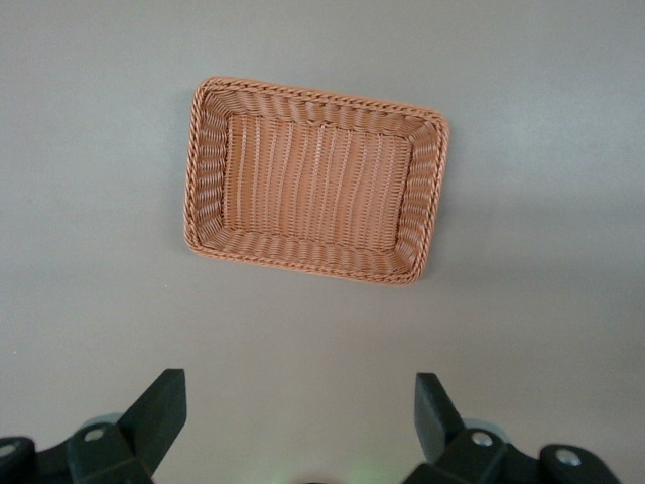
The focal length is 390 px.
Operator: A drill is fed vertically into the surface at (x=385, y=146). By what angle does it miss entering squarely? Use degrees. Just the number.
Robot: 1
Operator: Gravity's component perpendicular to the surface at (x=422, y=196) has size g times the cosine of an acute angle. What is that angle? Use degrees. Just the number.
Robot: 67
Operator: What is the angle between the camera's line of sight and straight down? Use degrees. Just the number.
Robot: 11
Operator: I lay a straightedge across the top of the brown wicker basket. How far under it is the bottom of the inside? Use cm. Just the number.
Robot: 5.7
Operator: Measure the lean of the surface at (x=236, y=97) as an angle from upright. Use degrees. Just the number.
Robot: 25
